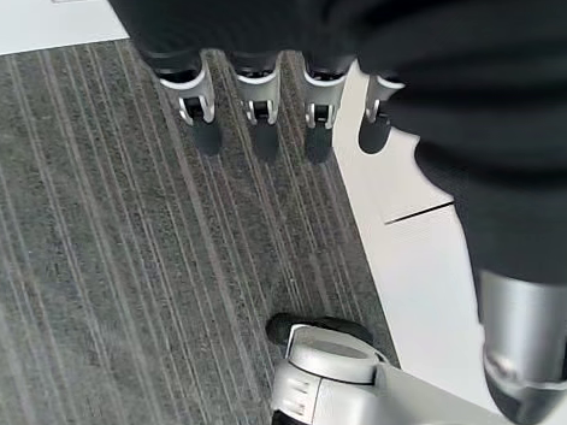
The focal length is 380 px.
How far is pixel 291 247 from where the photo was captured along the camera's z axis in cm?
66.9

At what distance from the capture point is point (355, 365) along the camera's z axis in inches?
10.10

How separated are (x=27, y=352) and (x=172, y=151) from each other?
372 mm

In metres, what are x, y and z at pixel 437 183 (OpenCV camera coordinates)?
(0.026, -0.005, 0.062)

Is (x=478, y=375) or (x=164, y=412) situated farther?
(x=164, y=412)

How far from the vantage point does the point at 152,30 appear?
7.5 centimetres

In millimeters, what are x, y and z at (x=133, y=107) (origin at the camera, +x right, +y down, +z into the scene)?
(-245, -170, 664)

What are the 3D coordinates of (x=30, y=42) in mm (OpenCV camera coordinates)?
(-396, -266, 658)

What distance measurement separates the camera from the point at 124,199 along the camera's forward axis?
635 millimetres

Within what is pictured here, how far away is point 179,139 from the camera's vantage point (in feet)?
2.19

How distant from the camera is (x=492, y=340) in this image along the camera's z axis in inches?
2.75

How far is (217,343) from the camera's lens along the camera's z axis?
0.62 meters

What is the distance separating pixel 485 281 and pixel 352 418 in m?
0.21

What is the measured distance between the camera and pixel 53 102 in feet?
2.11

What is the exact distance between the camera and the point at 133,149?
0.65 metres

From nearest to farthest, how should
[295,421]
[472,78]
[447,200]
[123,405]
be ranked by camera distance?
[472,78] → [295,421] → [447,200] → [123,405]

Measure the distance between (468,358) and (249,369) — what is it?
34.8 centimetres

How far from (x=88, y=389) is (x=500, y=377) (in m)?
0.65

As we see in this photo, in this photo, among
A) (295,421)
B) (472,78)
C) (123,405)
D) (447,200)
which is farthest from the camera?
(123,405)

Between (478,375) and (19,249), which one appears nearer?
(478,375)

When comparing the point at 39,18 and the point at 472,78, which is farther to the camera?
the point at 39,18

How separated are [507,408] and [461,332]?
44.4 cm
